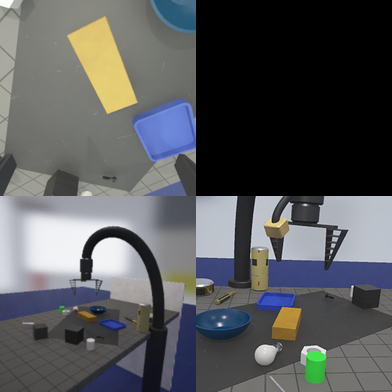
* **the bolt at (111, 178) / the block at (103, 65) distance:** 265 millimetres.
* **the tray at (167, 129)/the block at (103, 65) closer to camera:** The block.
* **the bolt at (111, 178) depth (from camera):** 327 millimetres.
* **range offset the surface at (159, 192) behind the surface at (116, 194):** 1145 millimetres.
